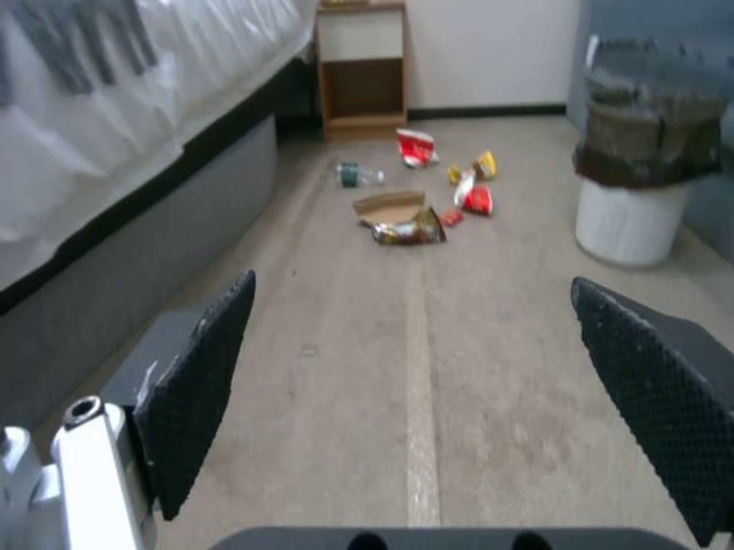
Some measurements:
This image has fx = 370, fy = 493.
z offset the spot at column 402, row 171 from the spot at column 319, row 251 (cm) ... 44.1
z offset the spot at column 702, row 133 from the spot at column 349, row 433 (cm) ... 14.8
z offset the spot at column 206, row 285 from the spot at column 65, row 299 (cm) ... 27.1
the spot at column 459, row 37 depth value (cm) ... 185.6
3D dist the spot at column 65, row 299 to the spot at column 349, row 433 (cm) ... 50.9
